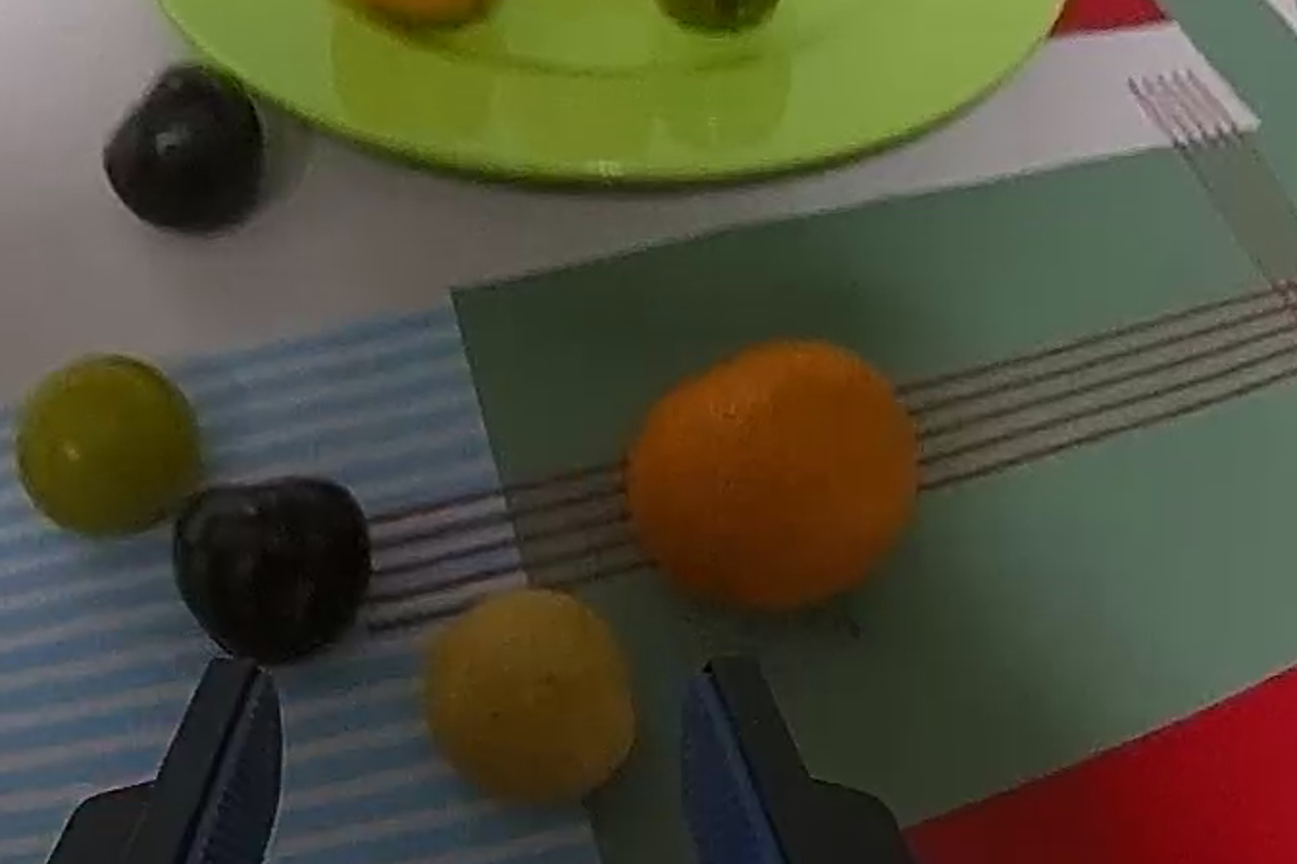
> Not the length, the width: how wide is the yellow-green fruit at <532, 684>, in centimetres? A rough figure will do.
3
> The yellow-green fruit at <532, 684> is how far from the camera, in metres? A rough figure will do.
0.14
